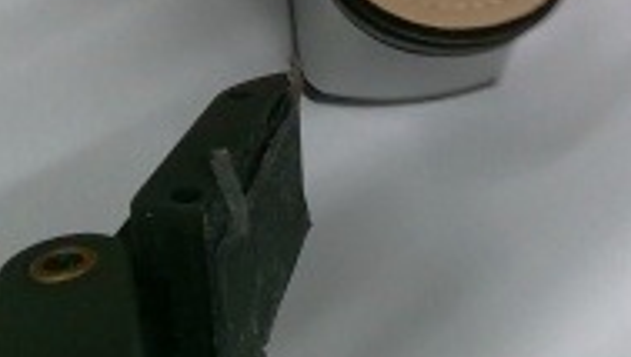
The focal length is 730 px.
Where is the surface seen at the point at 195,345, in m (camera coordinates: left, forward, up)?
(0.011, 0.077, -0.016)

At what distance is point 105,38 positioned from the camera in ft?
0.56

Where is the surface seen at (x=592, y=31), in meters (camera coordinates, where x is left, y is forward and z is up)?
(-0.074, 0.183, 0.039)

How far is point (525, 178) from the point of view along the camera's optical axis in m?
0.17

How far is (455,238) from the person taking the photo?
16.9 centimetres

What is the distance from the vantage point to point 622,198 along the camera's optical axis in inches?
6.84

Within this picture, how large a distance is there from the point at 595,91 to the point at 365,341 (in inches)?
3.37

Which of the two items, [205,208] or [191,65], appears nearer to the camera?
[205,208]

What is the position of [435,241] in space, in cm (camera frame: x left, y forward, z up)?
(-2.8, 16.8, -1.5)

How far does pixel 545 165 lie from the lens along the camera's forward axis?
174 mm

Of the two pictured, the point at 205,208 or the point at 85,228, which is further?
the point at 85,228

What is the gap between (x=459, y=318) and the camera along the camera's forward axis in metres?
0.17

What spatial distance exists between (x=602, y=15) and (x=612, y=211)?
0.178 ft

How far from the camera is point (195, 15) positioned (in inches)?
6.90

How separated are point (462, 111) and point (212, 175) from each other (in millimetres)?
108

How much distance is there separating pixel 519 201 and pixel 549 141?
18 millimetres

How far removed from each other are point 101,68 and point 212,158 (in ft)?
0.33

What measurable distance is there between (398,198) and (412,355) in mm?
35

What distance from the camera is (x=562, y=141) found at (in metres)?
0.18

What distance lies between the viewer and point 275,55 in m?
0.17

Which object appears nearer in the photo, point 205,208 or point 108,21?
point 205,208
